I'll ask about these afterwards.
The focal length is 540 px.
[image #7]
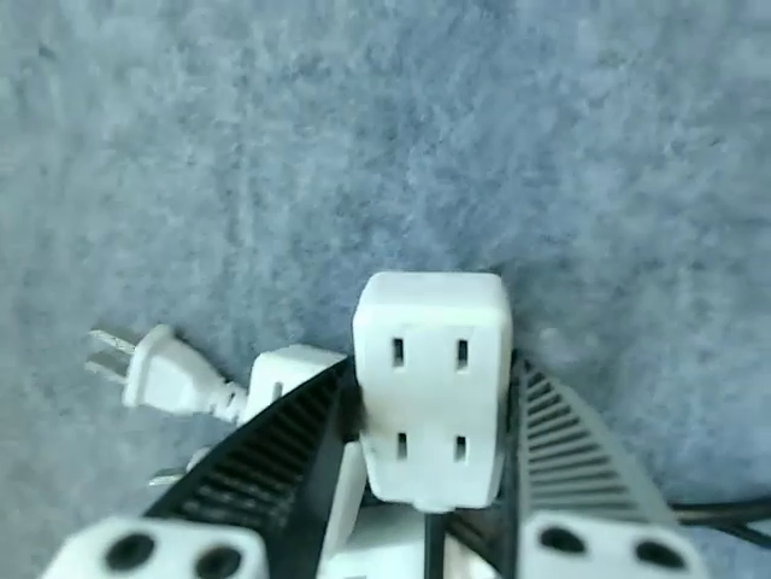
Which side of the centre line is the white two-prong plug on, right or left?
left

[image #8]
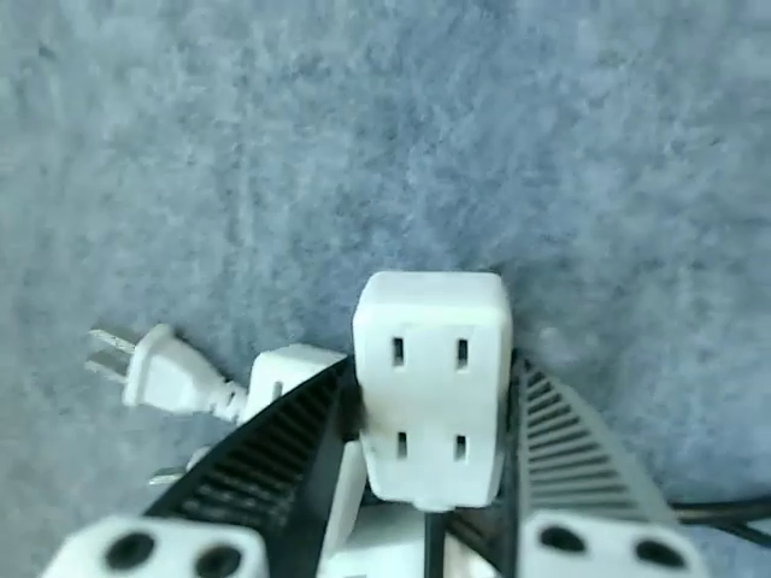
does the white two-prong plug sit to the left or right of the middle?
left

